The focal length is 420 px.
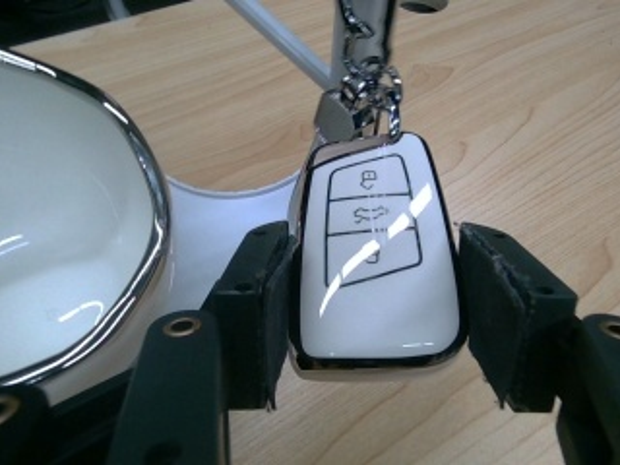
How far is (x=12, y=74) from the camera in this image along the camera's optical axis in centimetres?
14.5

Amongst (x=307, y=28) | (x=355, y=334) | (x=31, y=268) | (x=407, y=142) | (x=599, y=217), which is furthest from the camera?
(x=307, y=28)

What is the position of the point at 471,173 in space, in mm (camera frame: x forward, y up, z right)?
(245, 35, 96)

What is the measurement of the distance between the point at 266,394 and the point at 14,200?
0.148 metres

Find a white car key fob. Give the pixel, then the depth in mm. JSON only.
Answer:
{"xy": [378, 262], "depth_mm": 96}

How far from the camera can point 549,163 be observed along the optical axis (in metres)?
0.250

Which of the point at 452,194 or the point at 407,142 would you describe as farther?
the point at 452,194

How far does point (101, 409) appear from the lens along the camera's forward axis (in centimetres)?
6.6

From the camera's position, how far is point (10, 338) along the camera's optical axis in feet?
0.563

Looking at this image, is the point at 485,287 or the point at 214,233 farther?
the point at 214,233

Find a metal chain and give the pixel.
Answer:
[367, 88]

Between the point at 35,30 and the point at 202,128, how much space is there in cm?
158.6

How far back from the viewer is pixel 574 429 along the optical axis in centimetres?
6.5

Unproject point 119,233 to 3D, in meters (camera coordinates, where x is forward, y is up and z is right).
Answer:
(0.185, 0.000, -0.082)

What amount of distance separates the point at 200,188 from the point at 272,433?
12.2cm

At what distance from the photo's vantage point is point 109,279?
0.187 meters

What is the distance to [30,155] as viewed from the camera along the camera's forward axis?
16.4cm

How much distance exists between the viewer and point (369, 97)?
0.129 meters

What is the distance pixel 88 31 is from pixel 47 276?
22.0cm
